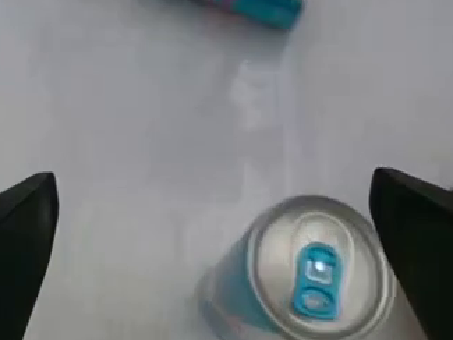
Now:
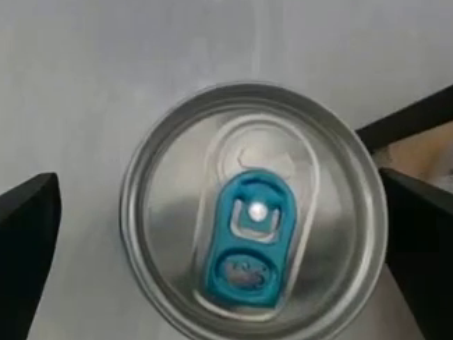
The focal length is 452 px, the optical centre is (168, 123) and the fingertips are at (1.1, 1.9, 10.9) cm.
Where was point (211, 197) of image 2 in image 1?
[294, 258]
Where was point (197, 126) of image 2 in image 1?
[280, 219]
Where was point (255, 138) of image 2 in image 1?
[314, 225]
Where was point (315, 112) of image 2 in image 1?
[346, 209]
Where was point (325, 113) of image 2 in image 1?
[352, 210]
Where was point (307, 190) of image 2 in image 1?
[346, 253]
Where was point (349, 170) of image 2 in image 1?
[368, 242]
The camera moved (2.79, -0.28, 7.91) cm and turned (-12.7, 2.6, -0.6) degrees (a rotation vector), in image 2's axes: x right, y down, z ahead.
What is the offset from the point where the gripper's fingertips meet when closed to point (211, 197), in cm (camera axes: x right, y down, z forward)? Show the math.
Match in image 1: (294, 258)
Lens distortion: small
Corrected for the turn = (294, 258) rotated by (12.7, -2.6, 0.6) degrees = (267, 154)
Disparity in x = 267 - 211 = 56 px
Pixels from centre = 267 - 168 = 99 px
Depth = (focal length × move right - pixels from centre × move ahead) / disparity = (452 × 2.79 - 99 × 7.91) / 56 = (1261.08 - 783.09) / 56 = 477.99 / 56 = 8.5 cm
Right of the camera = (x - centre x) × depth / focal length = (211 - 168) × 8.5 / 452 = 0.8 cm
Down from the camera = (y - centre y) × depth / focal length = (197 - 123) × 8.5 / 452 = 1.4 cm
From the fingertips = (right, down, depth) - fingertips = (0.8, 1.4, 8.5) - (1.1, 1.9, 10.9) = (-0.3, -0.5, -2.4) cm
Is that point where the fingertips would close? maybe
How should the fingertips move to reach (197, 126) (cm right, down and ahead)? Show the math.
Match in image 1: (280, 219)
Lens distortion: small
Corrected for the turn = (280, 219) rotated by (12.7, -2.6, 0.6) degrees = (256, 118)
Disparity in x = 256 - 197 = 59 px
Pixels from centre = 256 - 168 = 88 px
Depth = (focal length × move right - pixels from centre × move ahead) / disparity = (452 × 2.79 - 88 × 7.91) / 59 = (1261.08 - 696.08) / 59 = 565 / 59 = 9.6 cm
Right of the camera = (x - centre x) × depth / focal length = (197 - 168) × 9.6 / 452 = 0.6 cm
Down from the camera = (y - centre y) × depth / focal length = (126 - 123) × 9.6 / 452 = 0.1 cm
From the fingertips = (right, down, depth) - fingertips = (0.6, 0.1, 9.6) - (1.1, 1.9, 10.9) = (-0.5, -1.8, -1.3) cm
Is that point where the fingertips would close? no
